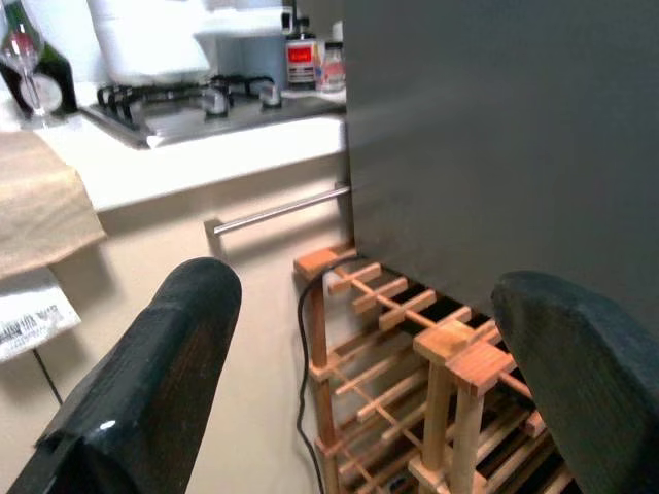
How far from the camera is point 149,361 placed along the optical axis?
2.40 inches

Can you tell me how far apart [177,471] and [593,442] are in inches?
2.68

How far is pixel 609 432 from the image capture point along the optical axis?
0.216ft

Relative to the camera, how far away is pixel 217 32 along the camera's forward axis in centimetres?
66.1

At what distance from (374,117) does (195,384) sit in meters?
0.416

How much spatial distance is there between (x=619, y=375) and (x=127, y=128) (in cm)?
55.7

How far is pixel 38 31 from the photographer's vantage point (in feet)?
2.182

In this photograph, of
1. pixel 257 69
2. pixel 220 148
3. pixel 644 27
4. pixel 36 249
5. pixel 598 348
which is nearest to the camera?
pixel 598 348

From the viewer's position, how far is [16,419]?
0.415 m

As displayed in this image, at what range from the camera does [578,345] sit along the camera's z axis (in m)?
0.072

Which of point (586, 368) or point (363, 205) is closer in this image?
point (586, 368)

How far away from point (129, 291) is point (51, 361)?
0.095 metres

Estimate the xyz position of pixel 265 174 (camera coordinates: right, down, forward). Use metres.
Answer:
(-0.074, -0.083, 0.479)

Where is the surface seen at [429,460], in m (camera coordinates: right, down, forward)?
(0.106, 0.229, 0.454)

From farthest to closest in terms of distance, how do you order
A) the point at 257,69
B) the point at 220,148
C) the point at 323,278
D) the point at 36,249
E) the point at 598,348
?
1. the point at 257,69
2. the point at 323,278
3. the point at 220,148
4. the point at 36,249
5. the point at 598,348

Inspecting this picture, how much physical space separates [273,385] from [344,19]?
482mm

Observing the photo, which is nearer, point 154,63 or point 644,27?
point 644,27

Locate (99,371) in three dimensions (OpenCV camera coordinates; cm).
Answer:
(-3.3, 1.8, 6.1)

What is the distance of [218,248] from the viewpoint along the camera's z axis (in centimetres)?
48.3

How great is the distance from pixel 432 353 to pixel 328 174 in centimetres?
25.8

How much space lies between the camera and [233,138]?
1.513 feet

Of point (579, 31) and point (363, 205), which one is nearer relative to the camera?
point (579, 31)

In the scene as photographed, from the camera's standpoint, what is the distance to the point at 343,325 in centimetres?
63.3
